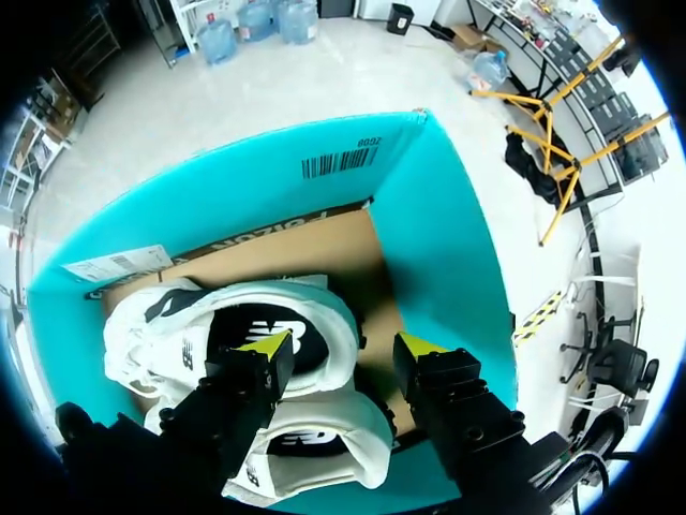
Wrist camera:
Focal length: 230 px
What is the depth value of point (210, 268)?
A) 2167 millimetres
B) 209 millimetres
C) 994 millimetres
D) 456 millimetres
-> B
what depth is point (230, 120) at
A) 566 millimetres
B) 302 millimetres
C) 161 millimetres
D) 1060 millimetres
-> D
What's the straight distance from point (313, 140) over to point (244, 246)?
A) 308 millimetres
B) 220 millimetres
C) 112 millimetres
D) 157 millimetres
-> D
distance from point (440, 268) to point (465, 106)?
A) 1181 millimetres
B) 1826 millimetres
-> B
